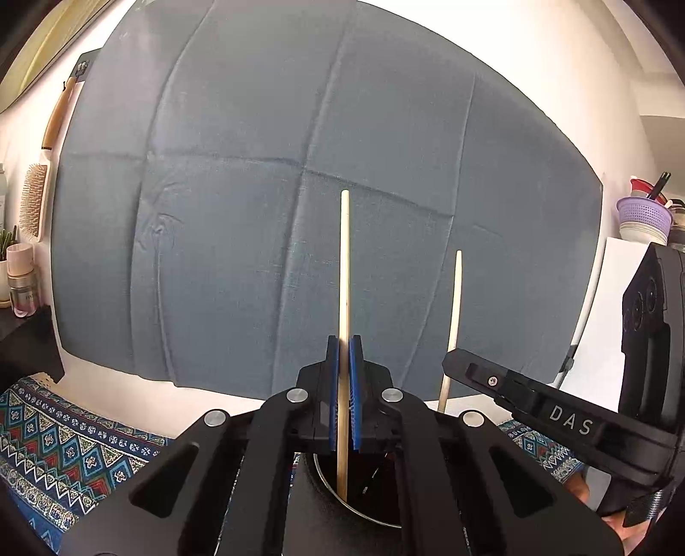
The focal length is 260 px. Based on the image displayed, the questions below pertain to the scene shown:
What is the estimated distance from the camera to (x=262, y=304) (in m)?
0.302

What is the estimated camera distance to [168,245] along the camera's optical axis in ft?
0.848

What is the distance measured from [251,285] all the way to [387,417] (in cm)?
25.9

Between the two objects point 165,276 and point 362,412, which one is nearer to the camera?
point 362,412

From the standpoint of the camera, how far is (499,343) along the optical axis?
0.426 m

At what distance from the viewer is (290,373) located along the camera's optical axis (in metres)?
0.338

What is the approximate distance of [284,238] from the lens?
0.289 meters

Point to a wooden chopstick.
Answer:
(345, 265)

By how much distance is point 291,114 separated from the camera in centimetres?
25.6

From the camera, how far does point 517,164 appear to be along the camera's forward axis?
0.346 meters

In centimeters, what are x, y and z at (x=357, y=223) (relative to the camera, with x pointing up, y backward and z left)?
(6.5, -30.5, -1.9)

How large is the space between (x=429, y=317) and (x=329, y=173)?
0.241m

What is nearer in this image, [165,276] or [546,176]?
[165,276]

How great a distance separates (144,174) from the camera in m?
0.229

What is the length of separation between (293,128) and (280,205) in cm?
9.3

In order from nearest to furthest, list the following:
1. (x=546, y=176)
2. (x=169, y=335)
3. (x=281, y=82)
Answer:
(x=281, y=82) → (x=169, y=335) → (x=546, y=176)

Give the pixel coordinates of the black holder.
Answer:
(334,488)

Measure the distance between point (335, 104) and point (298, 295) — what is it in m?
0.236

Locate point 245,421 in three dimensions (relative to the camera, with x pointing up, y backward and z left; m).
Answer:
(-0.039, -0.061, 0.026)
